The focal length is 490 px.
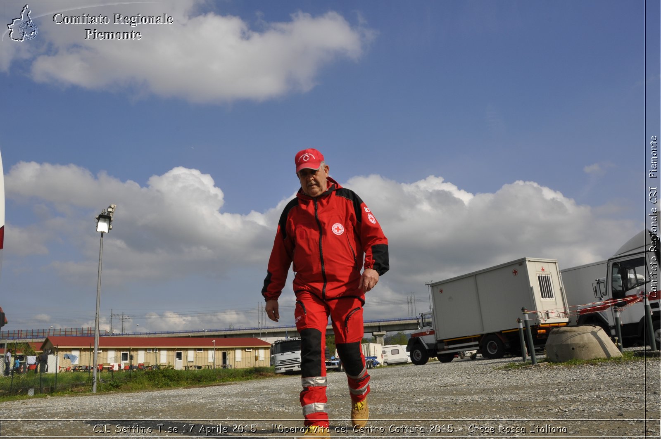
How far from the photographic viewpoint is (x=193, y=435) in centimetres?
337

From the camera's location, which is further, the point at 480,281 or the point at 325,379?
the point at 480,281

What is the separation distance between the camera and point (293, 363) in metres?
29.1

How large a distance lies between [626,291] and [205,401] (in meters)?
14.0

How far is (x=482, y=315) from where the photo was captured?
65.6 feet

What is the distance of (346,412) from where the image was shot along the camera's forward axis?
4332mm

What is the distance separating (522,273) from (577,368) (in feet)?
33.1

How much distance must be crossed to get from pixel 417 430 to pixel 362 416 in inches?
18.4

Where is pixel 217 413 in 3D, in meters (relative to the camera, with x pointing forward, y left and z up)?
(4.71, 1.09, -1.88)

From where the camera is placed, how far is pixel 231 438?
10.4 ft

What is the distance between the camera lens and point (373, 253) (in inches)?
142

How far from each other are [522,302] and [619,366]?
415 inches

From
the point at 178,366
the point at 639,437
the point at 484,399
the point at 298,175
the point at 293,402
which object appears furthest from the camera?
the point at 178,366

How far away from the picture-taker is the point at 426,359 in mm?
23531

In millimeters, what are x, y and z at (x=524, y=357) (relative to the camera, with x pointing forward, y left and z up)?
(12219, -4863, -3449)

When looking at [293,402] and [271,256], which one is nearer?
[271,256]

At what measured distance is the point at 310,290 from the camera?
3.49m

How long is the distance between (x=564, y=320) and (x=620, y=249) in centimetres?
404

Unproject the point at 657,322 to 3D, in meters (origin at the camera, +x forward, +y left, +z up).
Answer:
(13.48, -9.05, -2.85)

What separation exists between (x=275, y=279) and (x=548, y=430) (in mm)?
2174

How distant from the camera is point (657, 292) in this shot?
13.5m

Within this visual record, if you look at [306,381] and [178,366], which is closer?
[306,381]

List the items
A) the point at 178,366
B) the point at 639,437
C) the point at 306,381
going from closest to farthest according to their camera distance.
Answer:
the point at 639,437 → the point at 306,381 → the point at 178,366
